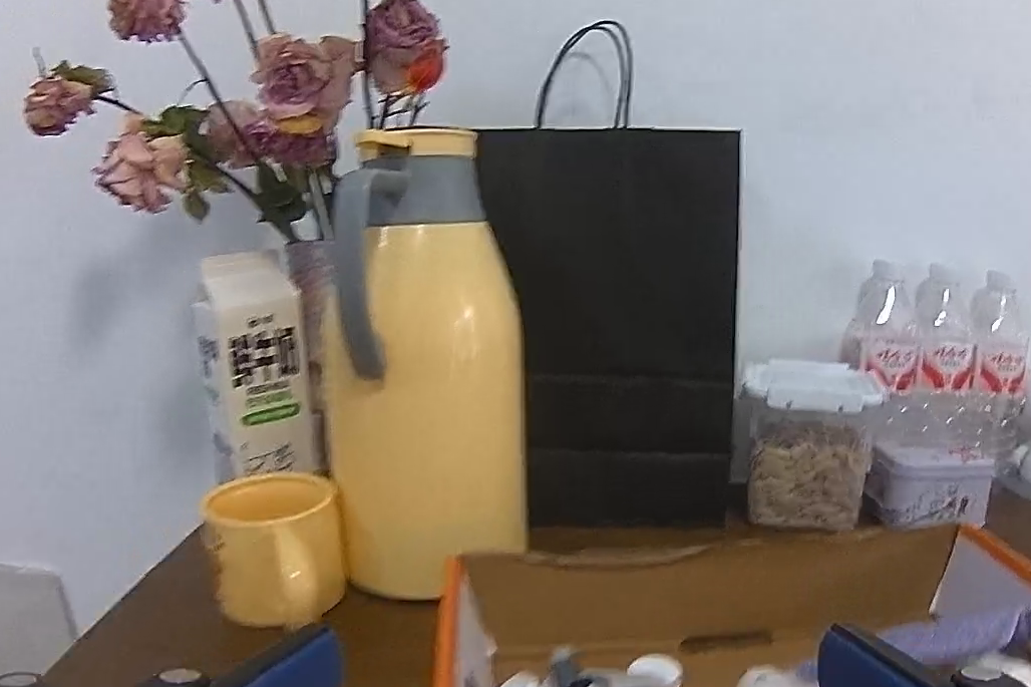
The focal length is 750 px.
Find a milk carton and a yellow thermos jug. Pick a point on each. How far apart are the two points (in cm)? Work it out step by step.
Milk carton: pixel (249, 316), depth ≈ 53.0 cm
Yellow thermos jug: pixel (422, 316), depth ≈ 45.2 cm
Gap across the image ≈ 15.8 cm
Depth gap = 53.0 − 45.2 = 7.8 cm
Straight-line distance = √(gap across the image² + depth gap²) = √(15.8² + 7.8²) = 17.6 cm
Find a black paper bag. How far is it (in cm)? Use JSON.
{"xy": [612, 226], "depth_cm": 57.7}
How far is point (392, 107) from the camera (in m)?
0.510
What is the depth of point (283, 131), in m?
0.458
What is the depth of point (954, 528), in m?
0.449
